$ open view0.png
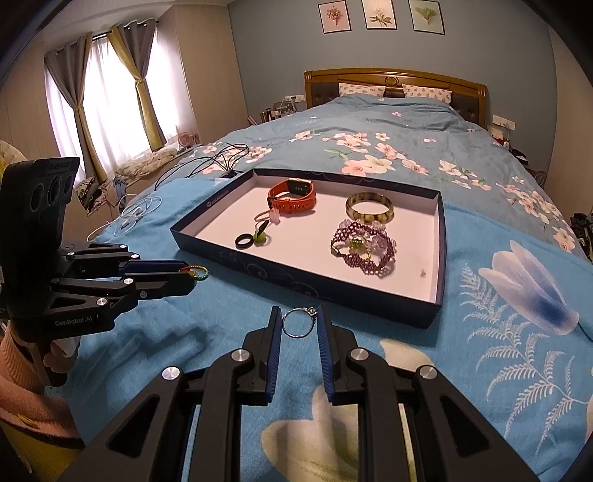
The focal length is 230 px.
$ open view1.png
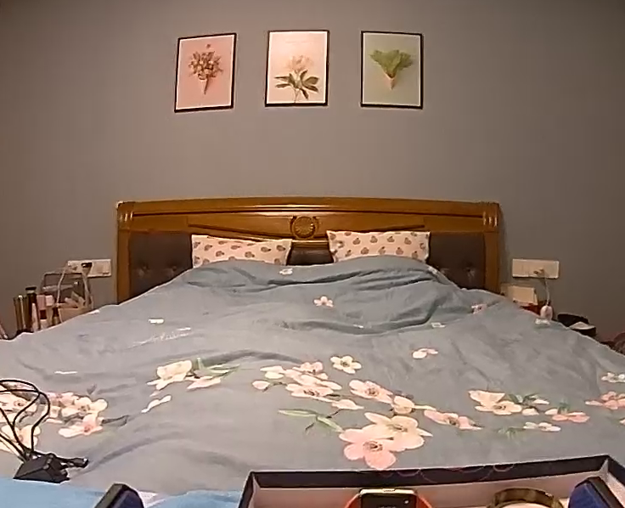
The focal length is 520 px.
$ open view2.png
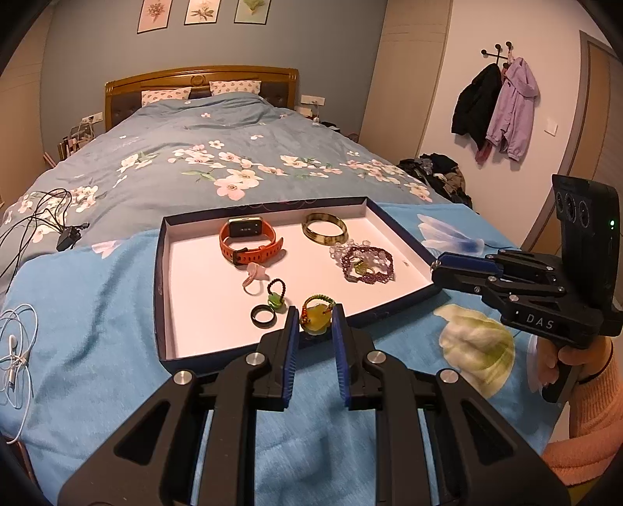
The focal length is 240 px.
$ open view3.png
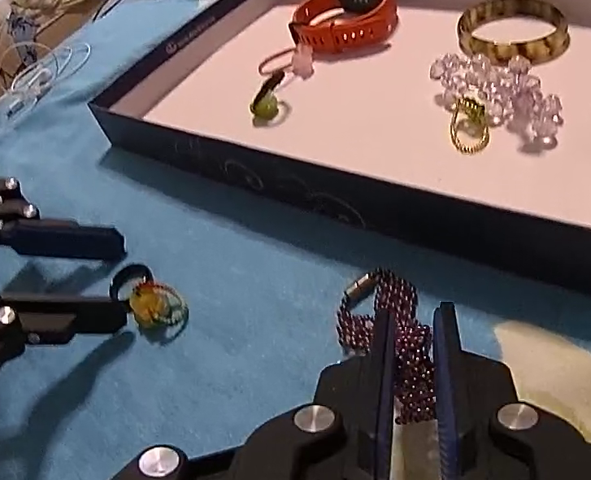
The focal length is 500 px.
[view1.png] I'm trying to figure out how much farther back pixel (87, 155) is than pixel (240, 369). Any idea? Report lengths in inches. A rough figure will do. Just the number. 64
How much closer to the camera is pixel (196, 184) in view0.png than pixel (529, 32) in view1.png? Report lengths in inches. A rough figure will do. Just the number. 76
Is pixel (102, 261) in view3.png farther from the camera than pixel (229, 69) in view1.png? No
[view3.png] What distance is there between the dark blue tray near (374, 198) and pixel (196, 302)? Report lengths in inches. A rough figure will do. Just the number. 3
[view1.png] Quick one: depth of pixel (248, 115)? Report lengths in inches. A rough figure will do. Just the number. 96
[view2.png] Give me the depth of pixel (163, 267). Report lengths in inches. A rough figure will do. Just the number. 8
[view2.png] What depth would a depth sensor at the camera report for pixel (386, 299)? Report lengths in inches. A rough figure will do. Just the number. 10
